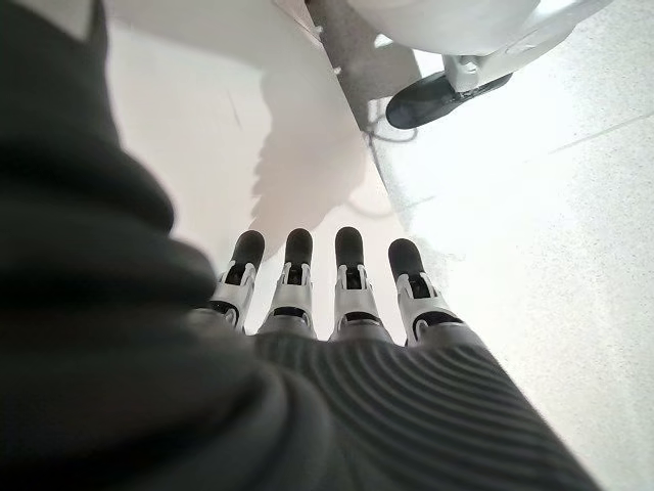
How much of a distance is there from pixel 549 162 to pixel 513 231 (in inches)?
4.67

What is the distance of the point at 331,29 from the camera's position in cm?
48.4

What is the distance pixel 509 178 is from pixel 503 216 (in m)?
0.063

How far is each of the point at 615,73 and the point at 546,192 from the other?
0.178 metres

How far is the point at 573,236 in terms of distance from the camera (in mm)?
478

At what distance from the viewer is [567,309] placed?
510 mm

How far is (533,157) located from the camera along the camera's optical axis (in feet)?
1.533

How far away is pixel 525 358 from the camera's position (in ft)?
1.836

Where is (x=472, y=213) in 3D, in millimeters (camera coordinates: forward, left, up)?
(526, -302, 59)

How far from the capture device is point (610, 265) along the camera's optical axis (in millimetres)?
467

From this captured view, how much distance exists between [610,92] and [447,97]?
219mm

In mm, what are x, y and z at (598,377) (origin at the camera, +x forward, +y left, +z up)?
(518, -531, -233)

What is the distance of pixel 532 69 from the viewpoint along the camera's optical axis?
432 millimetres

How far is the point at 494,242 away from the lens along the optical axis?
20.79 inches

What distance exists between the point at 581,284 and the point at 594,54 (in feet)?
1.140

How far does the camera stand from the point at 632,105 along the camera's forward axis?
39.9cm

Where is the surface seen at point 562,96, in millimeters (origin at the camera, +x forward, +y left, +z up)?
(429, -383, 219)

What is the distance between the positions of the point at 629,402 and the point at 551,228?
0.358m
